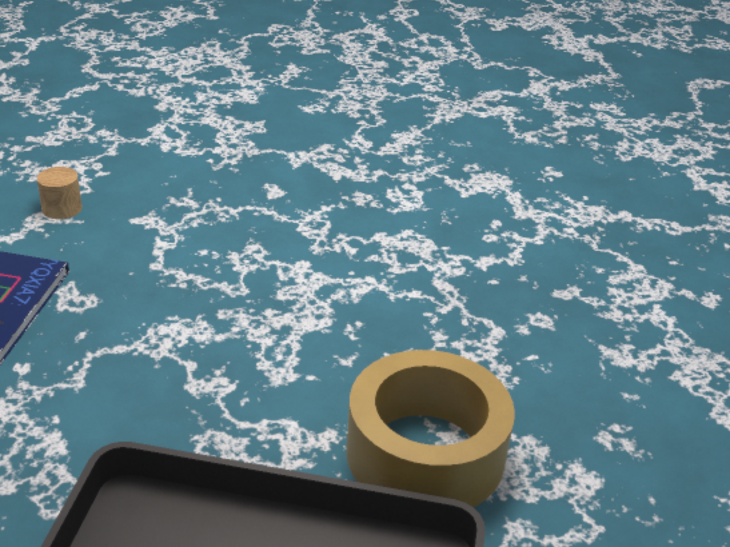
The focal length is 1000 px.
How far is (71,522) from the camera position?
1.978 ft

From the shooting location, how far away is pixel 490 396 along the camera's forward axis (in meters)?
0.671

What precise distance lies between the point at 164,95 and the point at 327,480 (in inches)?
24.23

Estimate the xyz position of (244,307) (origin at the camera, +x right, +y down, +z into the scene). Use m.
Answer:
(-0.098, 0.028, 0.811)

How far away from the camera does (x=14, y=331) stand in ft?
2.474

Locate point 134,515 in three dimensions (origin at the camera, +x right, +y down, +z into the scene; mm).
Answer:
(-146, 154, 629)

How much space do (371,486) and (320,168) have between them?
0.444 m

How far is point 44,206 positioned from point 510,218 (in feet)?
1.406

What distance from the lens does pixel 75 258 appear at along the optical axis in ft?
2.797

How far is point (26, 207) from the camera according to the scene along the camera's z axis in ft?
2.990

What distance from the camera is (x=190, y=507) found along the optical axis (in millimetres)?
637

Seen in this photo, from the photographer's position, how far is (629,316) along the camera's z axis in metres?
0.831

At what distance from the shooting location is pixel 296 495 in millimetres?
639

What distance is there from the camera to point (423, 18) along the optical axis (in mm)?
1332

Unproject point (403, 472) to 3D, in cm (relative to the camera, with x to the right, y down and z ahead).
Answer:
(2.4, 12.6, 62.8)
